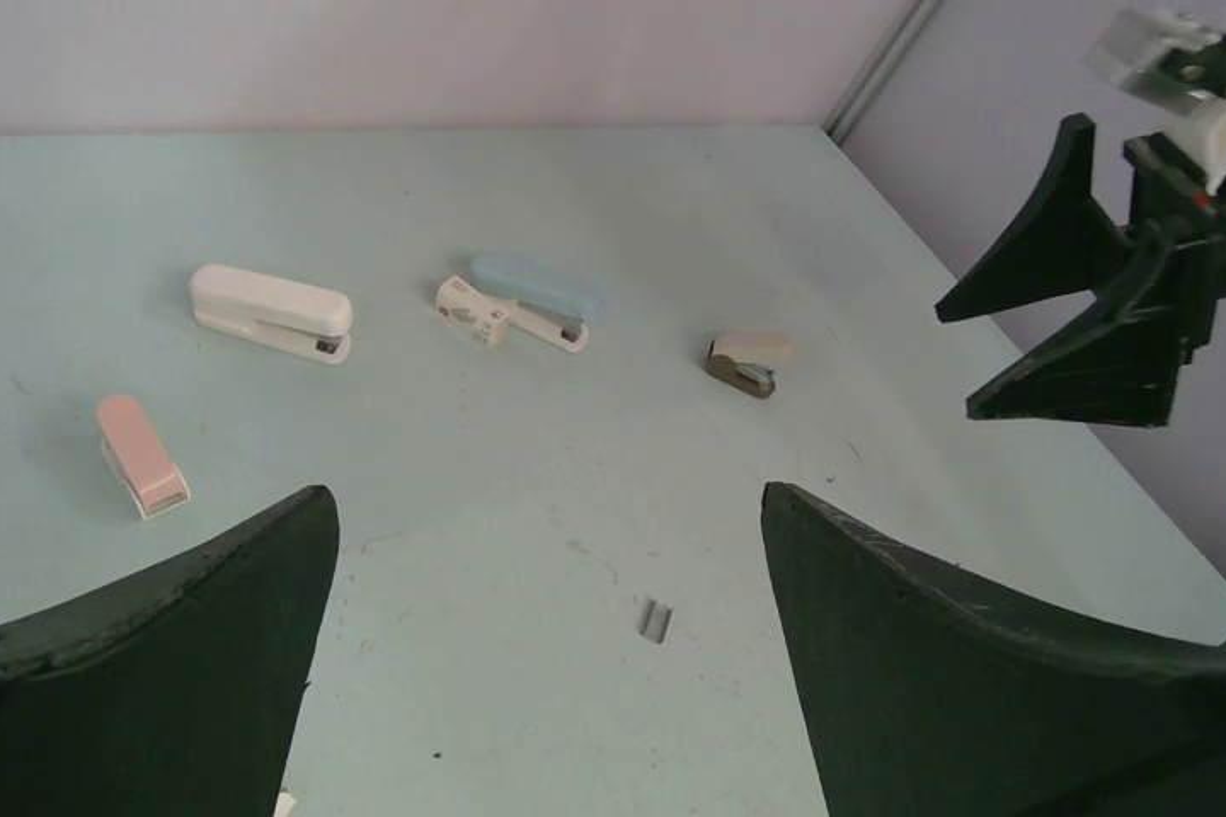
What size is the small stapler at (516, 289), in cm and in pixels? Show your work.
Real span ≈ 9.5 cm
Edge pixels: (470, 269), (584, 319)
Span in the image = √((584 − 470)² + (319 − 269)²) = 124 px
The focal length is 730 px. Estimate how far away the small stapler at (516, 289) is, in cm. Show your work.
Depth = focal length × real span / span in the image = 730 × 9.5 / 124 = 55.9 cm
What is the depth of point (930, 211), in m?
0.904
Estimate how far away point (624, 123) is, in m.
0.810
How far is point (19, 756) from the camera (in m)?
0.061
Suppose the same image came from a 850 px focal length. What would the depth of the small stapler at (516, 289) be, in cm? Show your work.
Depth = focal length × real span / span in the image = 850 × 9.5 / 124 = 65.1 cm
